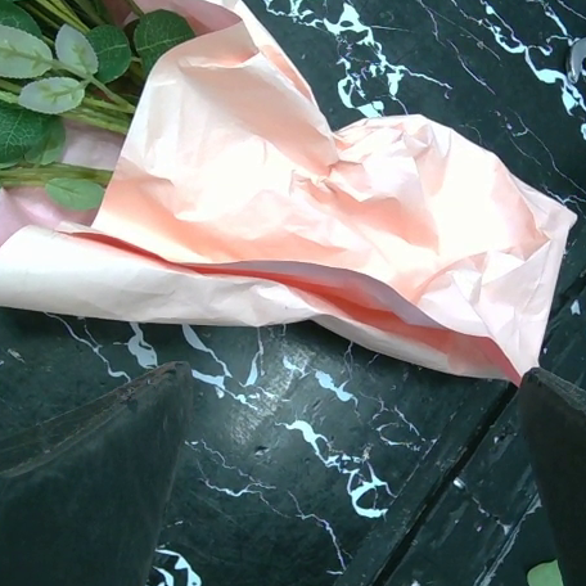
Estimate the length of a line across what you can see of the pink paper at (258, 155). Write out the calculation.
Real size ≈ 12.4 cm
Opposite edges: (234, 324), (275, 44)
Size in pixels = √((275 - 234)² + (324 - 44)²) = 283 px
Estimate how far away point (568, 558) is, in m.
0.116
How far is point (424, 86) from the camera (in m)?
0.402
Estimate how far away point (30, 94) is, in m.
0.256
